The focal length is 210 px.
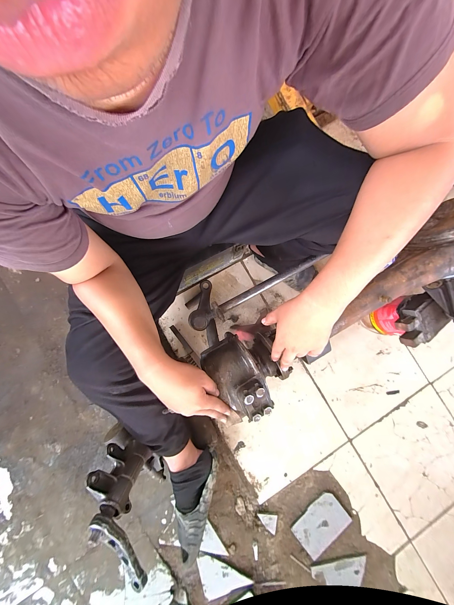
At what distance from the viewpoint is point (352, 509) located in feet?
2.385

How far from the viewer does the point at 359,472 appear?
0.751m

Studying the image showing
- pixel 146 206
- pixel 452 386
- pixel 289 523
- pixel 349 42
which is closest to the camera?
pixel 349 42

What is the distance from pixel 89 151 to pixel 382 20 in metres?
0.285

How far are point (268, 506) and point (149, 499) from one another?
1.310 ft

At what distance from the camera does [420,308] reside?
0.644 metres

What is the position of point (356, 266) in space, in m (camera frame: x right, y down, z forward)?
(0.178, -0.049, 0.293)

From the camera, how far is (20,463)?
681 mm

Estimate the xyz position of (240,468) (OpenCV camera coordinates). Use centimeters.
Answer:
(4.8, 57.5, 73.8)

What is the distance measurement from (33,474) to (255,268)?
1.016m

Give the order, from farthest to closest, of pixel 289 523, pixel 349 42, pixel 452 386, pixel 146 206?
pixel 452 386 > pixel 289 523 > pixel 146 206 > pixel 349 42

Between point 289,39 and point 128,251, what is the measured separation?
0.402 m

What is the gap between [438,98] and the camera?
0.737ft

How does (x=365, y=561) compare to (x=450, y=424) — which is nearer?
(x=365, y=561)

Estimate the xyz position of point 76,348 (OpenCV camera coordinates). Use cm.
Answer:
(-33.0, 10.0, 46.6)

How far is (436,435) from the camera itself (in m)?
0.774

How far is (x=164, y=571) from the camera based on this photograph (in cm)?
66.2

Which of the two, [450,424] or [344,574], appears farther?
[450,424]

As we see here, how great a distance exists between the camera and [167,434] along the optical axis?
1.967ft

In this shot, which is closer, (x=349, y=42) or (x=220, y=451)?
(x=349, y=42)

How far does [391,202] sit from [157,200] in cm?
32.8

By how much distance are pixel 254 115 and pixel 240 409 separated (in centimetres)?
47.3

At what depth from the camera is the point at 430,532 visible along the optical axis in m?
0.716
